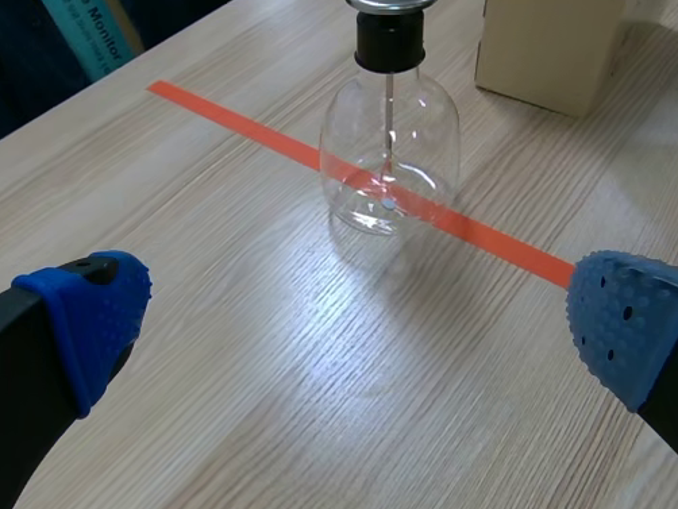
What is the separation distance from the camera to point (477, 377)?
29.8cm

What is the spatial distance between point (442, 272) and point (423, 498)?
141mm

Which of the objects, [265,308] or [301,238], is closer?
[265,308]

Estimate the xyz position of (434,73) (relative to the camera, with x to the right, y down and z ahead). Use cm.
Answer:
(8.7, -16.7, 49.2)

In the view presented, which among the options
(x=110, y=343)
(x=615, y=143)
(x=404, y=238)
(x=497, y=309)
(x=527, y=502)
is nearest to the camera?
(x=110, y=343)

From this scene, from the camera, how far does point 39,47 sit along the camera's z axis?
1.753 ft

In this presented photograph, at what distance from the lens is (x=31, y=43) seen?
0.527 m

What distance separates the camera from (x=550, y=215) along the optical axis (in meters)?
0.370

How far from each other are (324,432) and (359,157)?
163 mm

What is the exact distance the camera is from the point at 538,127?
430 mm

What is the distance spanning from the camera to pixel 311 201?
1.308 ft

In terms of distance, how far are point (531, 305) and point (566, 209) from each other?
0.288 ft

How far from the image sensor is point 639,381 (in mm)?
93

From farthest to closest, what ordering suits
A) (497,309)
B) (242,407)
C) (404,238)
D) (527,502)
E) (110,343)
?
(404,238) → (497,309) → (242,407) → (527,502) → (110,343)

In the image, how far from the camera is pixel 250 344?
0.324 m

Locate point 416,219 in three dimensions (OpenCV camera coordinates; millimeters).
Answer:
(52, -24, 360)

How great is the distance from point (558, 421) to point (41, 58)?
1.884ft

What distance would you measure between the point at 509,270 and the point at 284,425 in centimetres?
17.0

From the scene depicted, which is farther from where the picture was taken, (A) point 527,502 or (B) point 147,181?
(B) point 147,181

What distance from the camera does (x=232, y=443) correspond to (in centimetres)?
28.5

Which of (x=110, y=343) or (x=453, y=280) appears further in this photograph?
(x=453, y=280)

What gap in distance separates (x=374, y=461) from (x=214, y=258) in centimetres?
17.8

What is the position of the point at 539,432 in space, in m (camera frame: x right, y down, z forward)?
(0.103, 0.092, 0.276)
